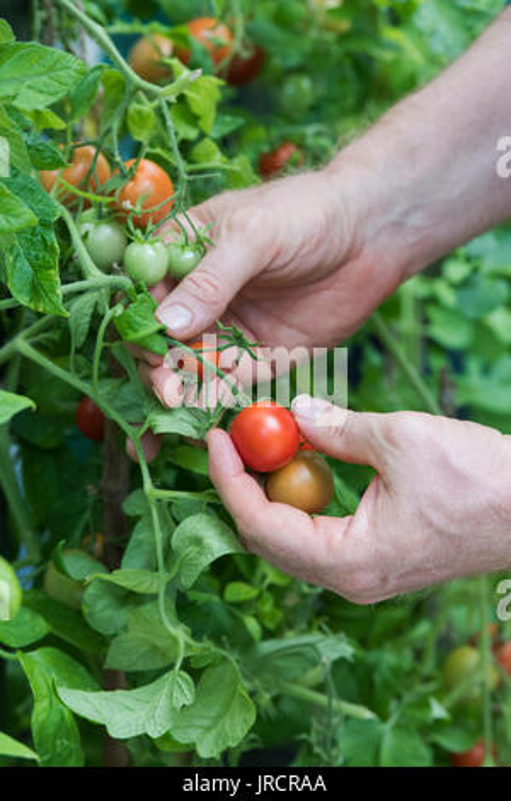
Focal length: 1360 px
1. As seen in the photo, which lies farther from the camera: the green leaf near (50, 706) or the green unripe tomato near (63, 585)?
green unripe tomato
2. What distance is the orange ripening tomato near (264, 435) from the camera at? (in centimeters) A rough figure will do.
61
3. How far away does the spot at pixel (50, 391) sit from the point where this was shot? (in centimeters) A rough figure will do.
73
4. How far from the spot at pixel (472, 103) is the green unripe tomato near (63, 585)? (in centimeters) A rough figure will do.
39
5. What is the distance between the camera and the spot at pixel (133, 648)? (in centimeters) A rough figure will do.
63
6. Please report the distance between the lens and the spot at pixel (472, 103). (in centimeters) A rough figure will do.
83
7. dist the green leaf near (50, 706) to the orange ripening tomato near (264, 435)? (in centimeters) A rough figure will do.
15
